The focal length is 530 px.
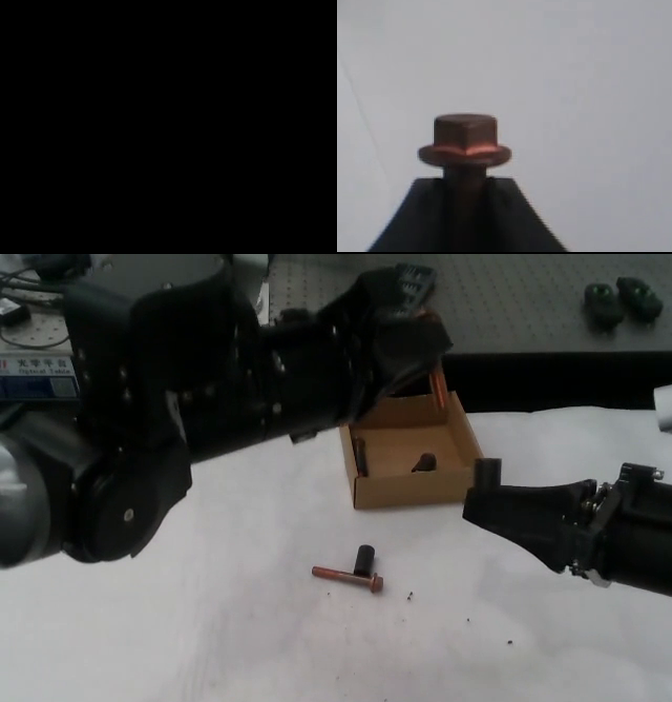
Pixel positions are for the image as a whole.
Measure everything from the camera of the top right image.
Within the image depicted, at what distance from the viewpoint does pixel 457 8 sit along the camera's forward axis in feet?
2.279

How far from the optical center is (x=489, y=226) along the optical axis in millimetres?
105

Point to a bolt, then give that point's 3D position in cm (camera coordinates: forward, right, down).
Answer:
(465, 142), at (10.8, -0.8, 0.3)

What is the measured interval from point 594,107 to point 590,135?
3.4 cm

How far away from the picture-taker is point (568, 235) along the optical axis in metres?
0.662

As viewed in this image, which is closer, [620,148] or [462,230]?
[462,230]

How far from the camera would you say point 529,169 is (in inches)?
26.49

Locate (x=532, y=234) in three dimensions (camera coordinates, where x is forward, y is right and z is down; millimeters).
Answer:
(93, 5, 18)

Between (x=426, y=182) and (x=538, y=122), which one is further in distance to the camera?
(x=538, y=122)

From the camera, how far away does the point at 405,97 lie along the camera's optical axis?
71.7 centimetres

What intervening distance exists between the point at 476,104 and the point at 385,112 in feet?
0.440

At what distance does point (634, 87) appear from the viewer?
25.14 inches

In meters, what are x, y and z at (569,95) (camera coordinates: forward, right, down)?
(0.658, 0.080, -0.038)

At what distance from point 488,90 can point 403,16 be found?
0.531 ft

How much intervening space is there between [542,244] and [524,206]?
1.4cm

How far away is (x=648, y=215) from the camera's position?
63.9cm

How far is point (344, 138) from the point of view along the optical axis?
0.665 metres

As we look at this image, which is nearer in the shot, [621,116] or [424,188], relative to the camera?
[424,188]
